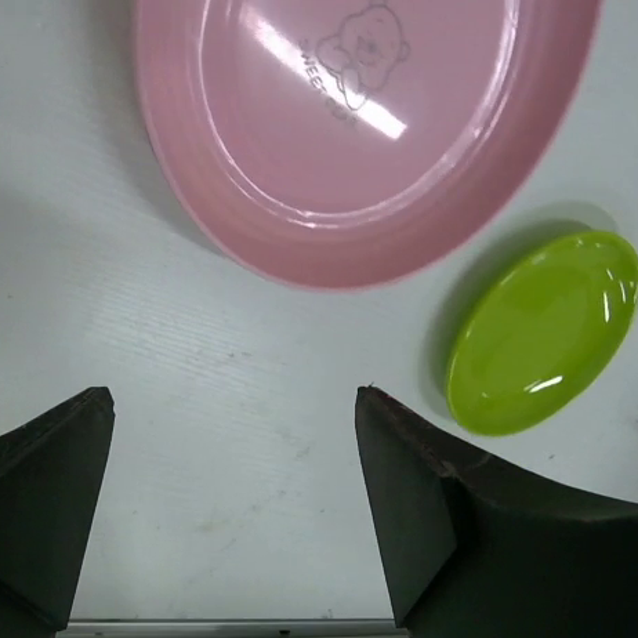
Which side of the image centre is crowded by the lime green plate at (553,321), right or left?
Right.
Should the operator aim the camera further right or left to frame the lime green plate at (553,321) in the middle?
Right.
